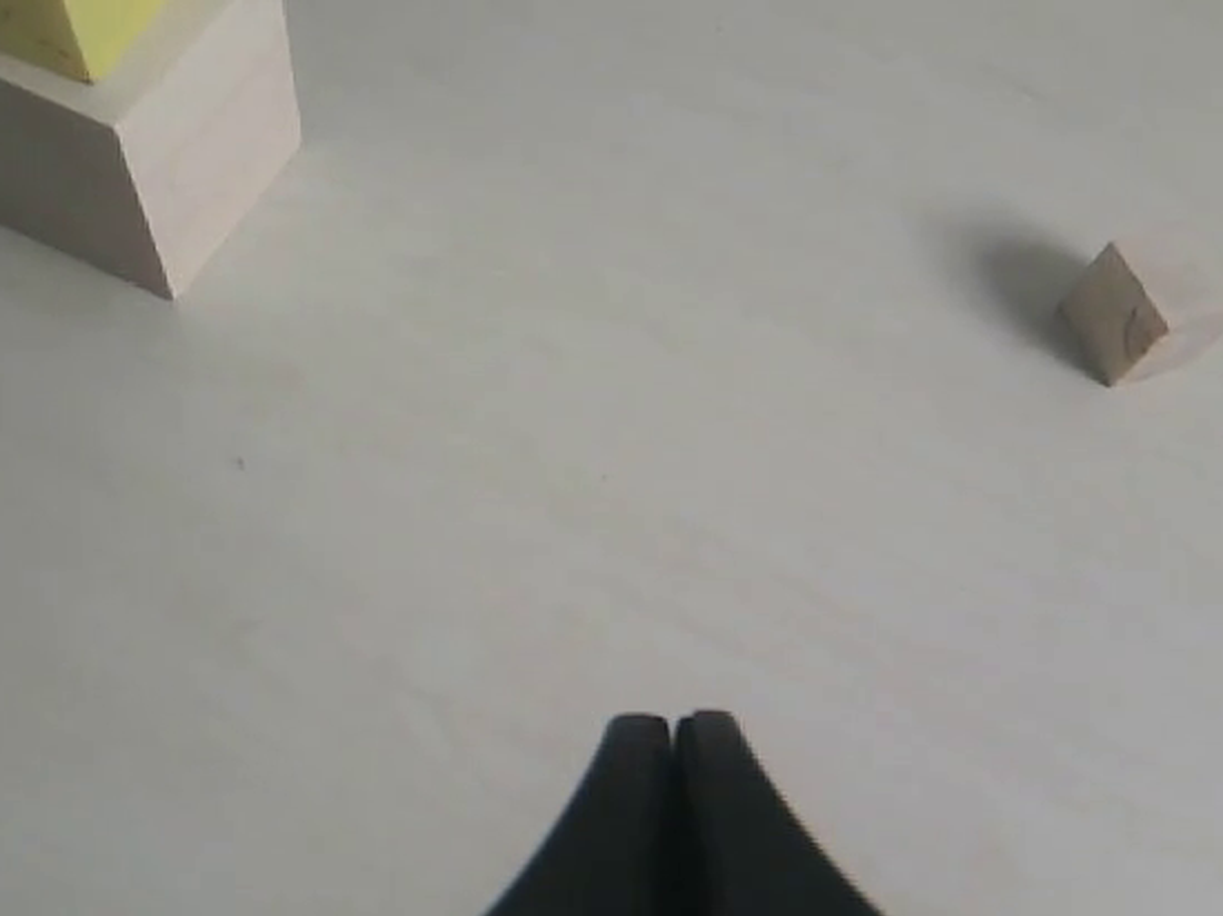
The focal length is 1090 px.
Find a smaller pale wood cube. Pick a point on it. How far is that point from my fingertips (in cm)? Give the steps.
Where the fingertips would meet: at (672, 800), depth: about 12.0 cm
Smaller pale wood cube: at (1144, 310), depth: about 39.1 cm
Ahead = object depth - fingertip depth = 39.1 - 12.0 = 27.1 cm
Right of the fingertips: about 17.0 cm
Down from the fingertips: about -9.8 cm
Straight-line distance = sqrt(ahead^2 + right^2 + down^2) = sqrt(27.1^2 + 17.0^2 + (-9.8)^2) = 33.5 cm
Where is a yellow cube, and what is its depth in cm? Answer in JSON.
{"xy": [76, 38], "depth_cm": 28.4}
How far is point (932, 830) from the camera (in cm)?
33.3
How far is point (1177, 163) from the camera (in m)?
0.48
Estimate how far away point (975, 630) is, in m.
0.36
